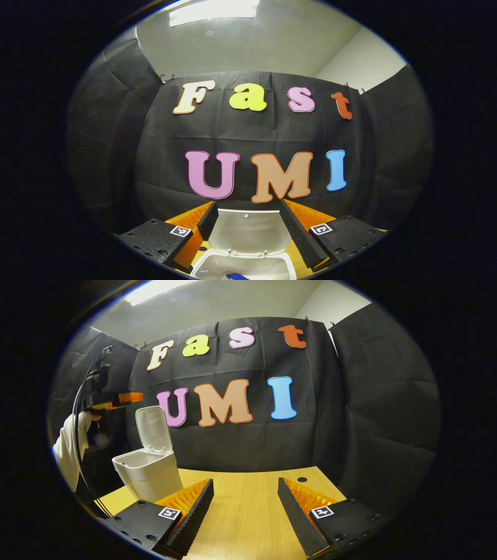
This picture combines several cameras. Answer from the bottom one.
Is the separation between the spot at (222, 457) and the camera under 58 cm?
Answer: No
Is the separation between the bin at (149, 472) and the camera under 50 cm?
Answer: Yes
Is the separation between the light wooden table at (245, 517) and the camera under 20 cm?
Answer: No
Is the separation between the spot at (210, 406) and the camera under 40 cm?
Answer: No
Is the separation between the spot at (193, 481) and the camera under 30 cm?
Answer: No
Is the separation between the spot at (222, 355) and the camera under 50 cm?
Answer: No
